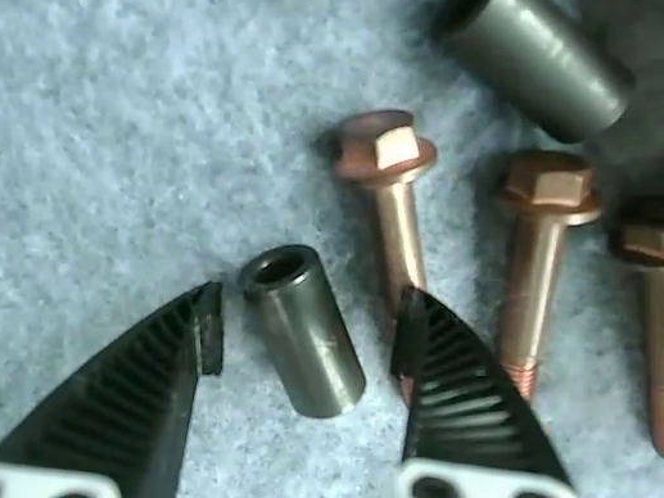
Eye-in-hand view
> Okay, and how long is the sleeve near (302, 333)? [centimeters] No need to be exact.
4 cm
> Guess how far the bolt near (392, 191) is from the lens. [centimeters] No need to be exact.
11 cm
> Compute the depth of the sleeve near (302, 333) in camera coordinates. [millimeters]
112 mm
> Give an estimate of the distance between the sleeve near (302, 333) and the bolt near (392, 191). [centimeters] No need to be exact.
3 cm
